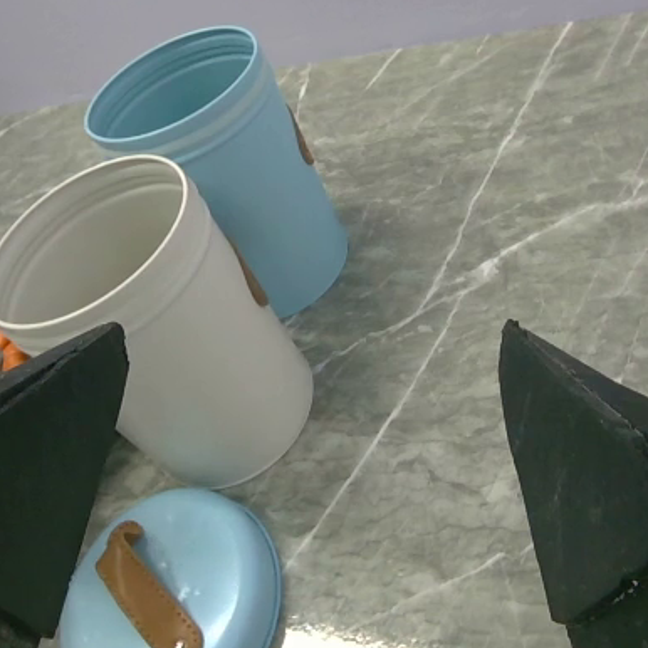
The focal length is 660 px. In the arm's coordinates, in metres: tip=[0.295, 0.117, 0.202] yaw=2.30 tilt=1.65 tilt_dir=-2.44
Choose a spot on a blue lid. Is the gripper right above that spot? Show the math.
Blue lid: pixel (209, 549)
Going straight down, the gripper lands at: (479, 609)
Offset right in the picture ≈ -0.118 m
Offset up in the picture ≈ 0.028 m
Picture right, in the arm's axes = (cos(yaw), sin(yaw)) = (cos(2.30), sin(2.30)) = (-0.666, 0.746)
Picture up, in the arm's axes = (-sin(yaw), cos(yaw)) = (-0.746, -0.666)
Move = offset right × picture right + offset up × picture up = -0.118 × (-0.666, 0.746) + 0.028 × (-0.746, -0.666) = (0.058, -0.107) m
Goal = tip + move = (0.295, 0.117) + (0.058, -0.107) = (0.353, 0.010) m
Distance to move = √(0.058² + (-0.107)²) = 0.122 m
Lined up (within 0.02 m)? 0.122 ≥ 0.02, so no
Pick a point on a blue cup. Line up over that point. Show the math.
Blue cup: pixel (182, 83)
Going straight down, the gripper lands at: (479, 609)
Offset right in the picture ≈ -0.120 m
Offset up in the picture ≈ 0.277 m
Picture right, in the arm's axes = (cos(yaw), sin(yaw)) = (cos(2.30), sin(2.30)) = (-0.666, 0.746)
Picture up, in the arm's axes = (-sin(yaw), cos(yaw)) = (-0.746, -0.666)
Move = offset right × picture right + offset up × picture up = -0.120 × (-0.666, 0.746) + 0.277 × (-0.746, -0.666) = (-0.127, -0.274) m
Goal = tip + move = (0.295, 0.117) + (-0.127, -0.274) = (0.168, -0.157) m
Distance to move = √((-0.127)² + (-0.274)²) = 0.302 m
Lined up before moving (within 0.02 m)? 0.302 ≥ 0.02, so no
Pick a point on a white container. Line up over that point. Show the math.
White container: pixel (123, 245)
Going straight down, the gripper lands at: (479, 609)
Offset right in the picture ≈ -0.146 m
Offset up in the picture ≈ 0.162 m
Picture right, in the arm's axes = (cos(yaw), sin(yaw)) = (cos(2.30), sin(2.30)) = (-0.666, 0.746)
Picture up, in the arm's axes = (-sin(yaw), cos(yaw)) = (-0.746, -0.666)
Move = offset right × picture right + offset up × picture up = -0.146 × (-0.666, 0.746) + 0.162 × (-0.746, -0.666) = (-0.024, -0.217) m
Goal = tip + move = (0.295, 0.117) + (-0.024, -0.217) = (0.271, -0.100) m
Distance to move = √((-0.024)² + (-0.217)²) = 0.218 m
Lined up before moving (within 0.02 m)? 0.218 ≥ 0.02, so no
